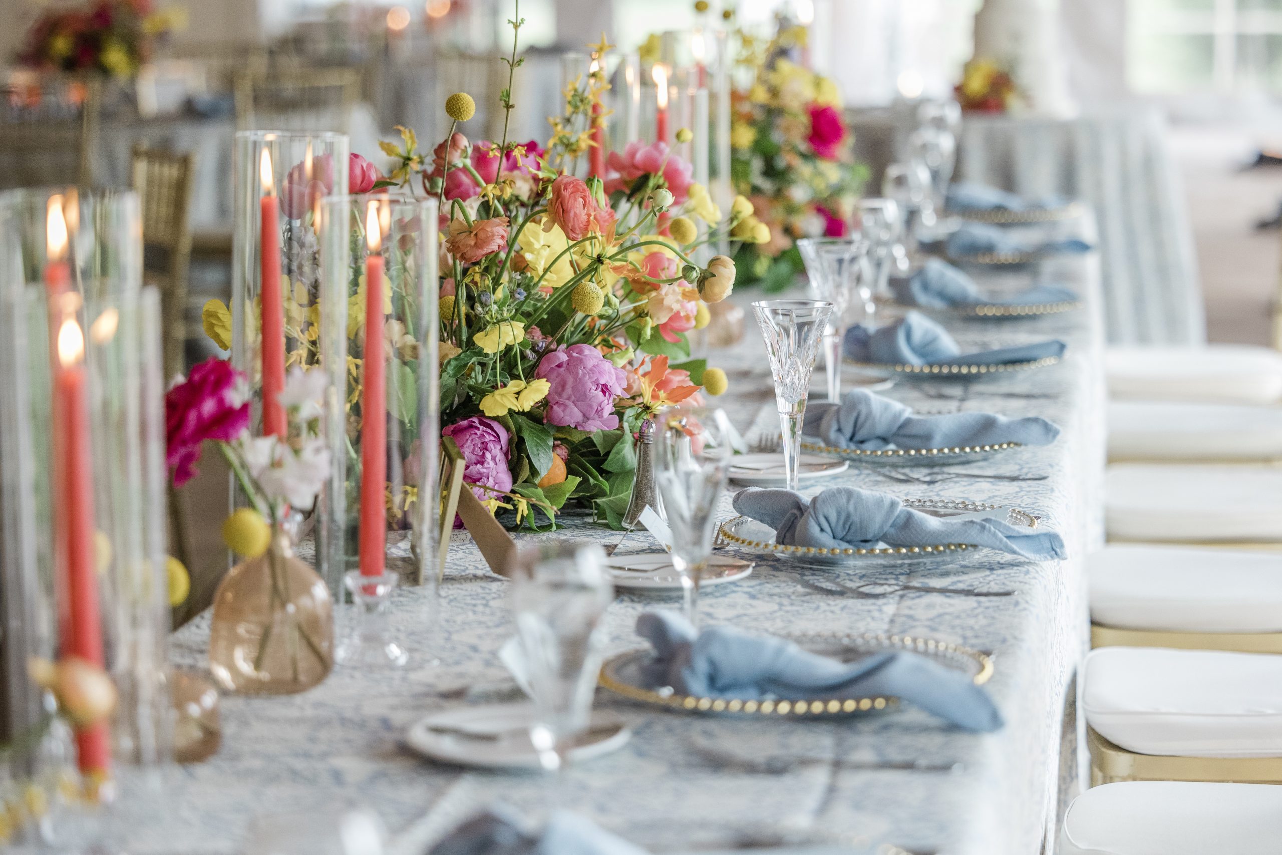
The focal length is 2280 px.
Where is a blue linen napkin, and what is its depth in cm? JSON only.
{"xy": [802, 670], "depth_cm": 187.0}
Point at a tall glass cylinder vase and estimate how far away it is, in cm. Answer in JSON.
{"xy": [386, 386], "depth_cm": 200.3}
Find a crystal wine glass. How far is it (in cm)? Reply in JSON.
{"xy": [561, 641], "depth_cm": 165.1}
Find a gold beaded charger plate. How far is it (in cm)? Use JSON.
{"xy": [820, 644], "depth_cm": 199.5}
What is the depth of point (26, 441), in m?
1.598
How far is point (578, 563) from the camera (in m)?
1.655
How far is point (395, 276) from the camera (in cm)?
200.7
